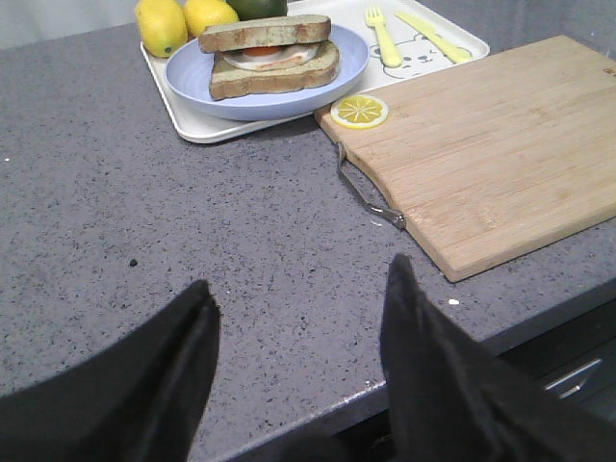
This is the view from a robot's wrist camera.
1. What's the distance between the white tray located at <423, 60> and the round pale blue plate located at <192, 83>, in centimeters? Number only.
27.4
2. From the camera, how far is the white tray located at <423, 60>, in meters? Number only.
0.573
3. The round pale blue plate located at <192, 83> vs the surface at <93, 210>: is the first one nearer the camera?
No
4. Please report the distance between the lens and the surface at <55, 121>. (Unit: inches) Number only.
20.5
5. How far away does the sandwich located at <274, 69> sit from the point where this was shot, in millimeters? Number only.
503
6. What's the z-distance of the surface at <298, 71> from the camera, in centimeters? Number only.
49.9
